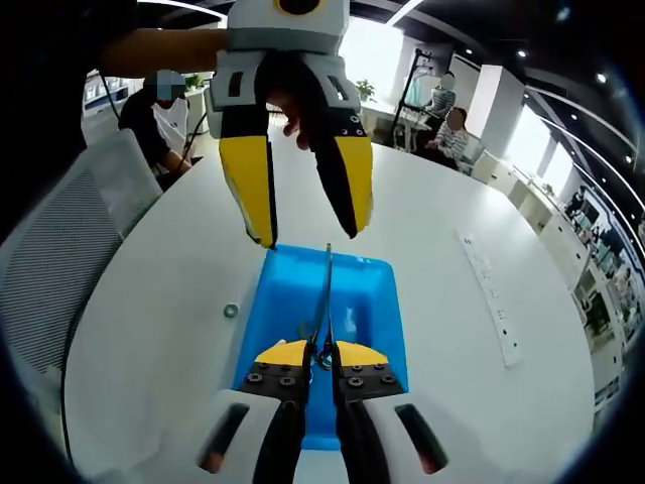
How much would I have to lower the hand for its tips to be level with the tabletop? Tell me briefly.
The drop is 68 millimeters.
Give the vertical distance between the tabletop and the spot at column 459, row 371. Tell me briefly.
Its height is 0 millimeters.
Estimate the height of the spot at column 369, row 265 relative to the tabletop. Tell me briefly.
Its height is 47 millimeters.
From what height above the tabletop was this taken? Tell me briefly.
It's 198 millimeters up.
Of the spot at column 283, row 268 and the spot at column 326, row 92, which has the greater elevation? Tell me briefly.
The spot at column 326, row 92 is higher.
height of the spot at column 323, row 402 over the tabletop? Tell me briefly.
Its height is 0 millimeters.
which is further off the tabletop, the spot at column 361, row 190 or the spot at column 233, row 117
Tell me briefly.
The spot at column 233, row 117 is higher.
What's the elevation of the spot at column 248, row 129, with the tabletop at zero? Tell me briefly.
It's 173 millimeters up.
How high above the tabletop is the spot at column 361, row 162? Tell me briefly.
Its height is 162 millimeters.
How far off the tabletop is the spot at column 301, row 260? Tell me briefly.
It's 42 millimeters up.
